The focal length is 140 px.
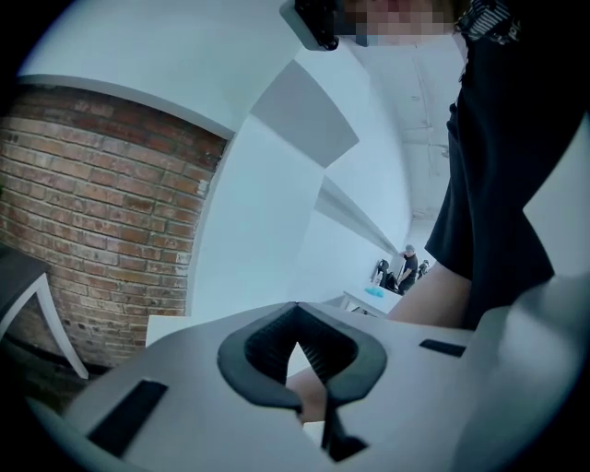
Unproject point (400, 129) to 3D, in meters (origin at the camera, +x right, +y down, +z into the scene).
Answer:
(1.326, -1.313, 1.245)

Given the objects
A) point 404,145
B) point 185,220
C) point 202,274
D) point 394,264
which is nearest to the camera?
point 202,274

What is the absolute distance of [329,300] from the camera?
4.242ft

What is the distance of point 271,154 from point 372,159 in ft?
2.962

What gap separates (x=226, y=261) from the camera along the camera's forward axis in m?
0.417

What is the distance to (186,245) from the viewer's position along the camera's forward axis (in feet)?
1.521

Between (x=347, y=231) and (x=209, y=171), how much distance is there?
1.063m

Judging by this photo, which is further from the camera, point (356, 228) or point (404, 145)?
point (404, 145)

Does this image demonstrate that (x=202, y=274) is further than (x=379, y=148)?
No

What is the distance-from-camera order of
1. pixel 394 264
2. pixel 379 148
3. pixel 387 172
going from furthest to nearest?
1. pixel 394 264
2. pixel 387 172
3. pixel 379 148

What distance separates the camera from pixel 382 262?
2.114 metres

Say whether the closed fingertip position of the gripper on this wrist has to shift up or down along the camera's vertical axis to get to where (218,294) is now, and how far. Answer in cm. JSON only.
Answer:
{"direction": "down", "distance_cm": 15.2}

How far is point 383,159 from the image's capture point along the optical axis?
1074 mm

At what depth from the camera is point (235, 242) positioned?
1.393ft

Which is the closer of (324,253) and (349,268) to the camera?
(324,253)

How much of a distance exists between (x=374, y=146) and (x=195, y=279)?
1.370 m

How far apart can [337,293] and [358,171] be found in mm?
1168

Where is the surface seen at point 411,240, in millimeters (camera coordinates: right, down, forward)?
(3157, 158, 3118)

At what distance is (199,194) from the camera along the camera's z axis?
1.476 feet

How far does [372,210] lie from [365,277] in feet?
3.657

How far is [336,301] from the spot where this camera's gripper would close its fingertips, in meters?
1.517

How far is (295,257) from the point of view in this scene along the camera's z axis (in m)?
0.600

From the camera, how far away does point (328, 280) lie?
1168mm

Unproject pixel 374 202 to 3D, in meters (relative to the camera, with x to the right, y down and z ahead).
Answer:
(0.685, -0.273, 1.081)

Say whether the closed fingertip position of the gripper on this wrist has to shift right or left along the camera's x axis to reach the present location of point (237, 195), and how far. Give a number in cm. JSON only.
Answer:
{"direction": "left", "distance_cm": 17.9}

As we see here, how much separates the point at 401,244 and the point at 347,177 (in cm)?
279.7

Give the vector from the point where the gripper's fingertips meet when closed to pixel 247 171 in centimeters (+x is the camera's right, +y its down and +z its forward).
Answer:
(-15.1, -24.4, 28.4)
